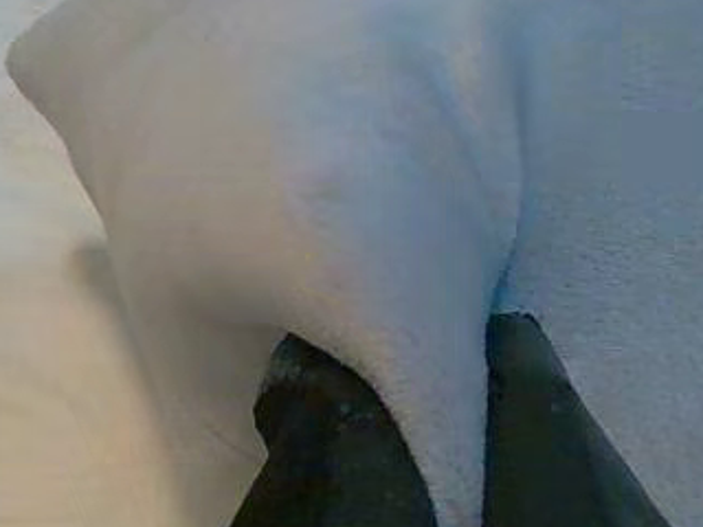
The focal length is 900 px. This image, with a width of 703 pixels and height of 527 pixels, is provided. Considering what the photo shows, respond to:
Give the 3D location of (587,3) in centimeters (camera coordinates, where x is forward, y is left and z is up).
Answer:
(12.4, -3.2, 3.5)

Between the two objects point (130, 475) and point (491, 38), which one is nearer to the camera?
point (491, 38)

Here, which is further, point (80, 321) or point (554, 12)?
point (80, 321)

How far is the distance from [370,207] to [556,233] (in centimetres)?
7.0

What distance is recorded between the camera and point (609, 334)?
0.335 ft

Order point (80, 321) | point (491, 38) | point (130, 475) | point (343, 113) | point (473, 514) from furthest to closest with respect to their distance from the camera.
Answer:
point (80, 321) → point (130, 475) → point (491, 38) → point (343, 113) → point (473, 514)

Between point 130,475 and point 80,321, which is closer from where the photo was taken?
point 130,475

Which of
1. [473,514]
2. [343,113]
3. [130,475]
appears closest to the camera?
[473,514]

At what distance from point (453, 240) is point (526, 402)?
0.015 meters

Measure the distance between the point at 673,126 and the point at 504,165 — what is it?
32mm

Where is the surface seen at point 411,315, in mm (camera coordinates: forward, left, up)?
(68, -5, -4)

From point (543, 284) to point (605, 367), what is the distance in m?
0.012

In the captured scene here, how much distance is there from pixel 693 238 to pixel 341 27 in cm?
5.0

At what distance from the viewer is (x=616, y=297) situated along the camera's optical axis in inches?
4.14

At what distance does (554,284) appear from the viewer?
0.345ft

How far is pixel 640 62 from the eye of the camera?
0.395 ft

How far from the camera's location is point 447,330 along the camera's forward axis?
0.070 metres

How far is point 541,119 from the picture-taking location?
4.30 inches

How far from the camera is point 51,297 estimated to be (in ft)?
1.317

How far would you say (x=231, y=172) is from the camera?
0.310 feet

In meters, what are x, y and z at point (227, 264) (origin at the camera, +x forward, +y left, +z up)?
(0.088, 0.012, 0.000)

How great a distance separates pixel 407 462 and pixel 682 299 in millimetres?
53

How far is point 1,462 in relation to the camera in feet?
1.095
